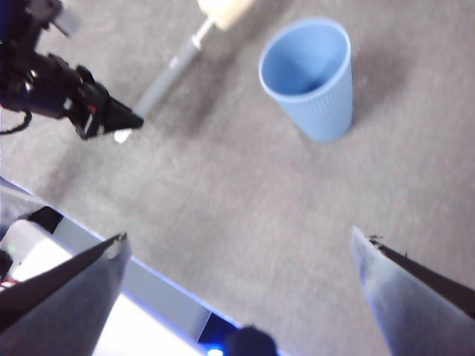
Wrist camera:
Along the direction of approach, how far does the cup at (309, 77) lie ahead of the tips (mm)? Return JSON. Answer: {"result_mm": 266}
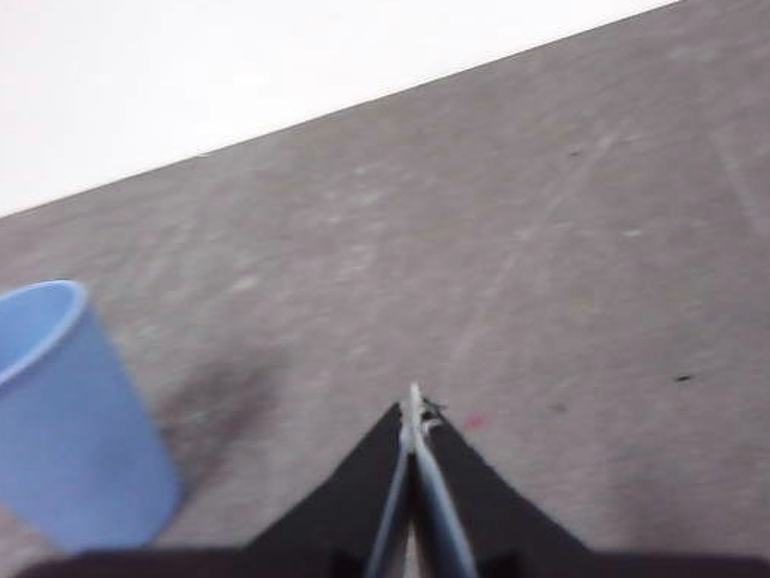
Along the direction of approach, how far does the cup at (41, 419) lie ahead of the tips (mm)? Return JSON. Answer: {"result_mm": 102}
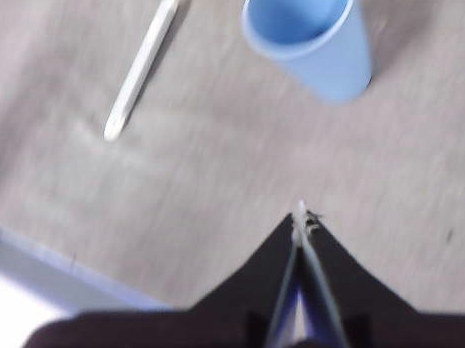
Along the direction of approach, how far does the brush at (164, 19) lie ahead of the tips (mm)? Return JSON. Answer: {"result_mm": 397}
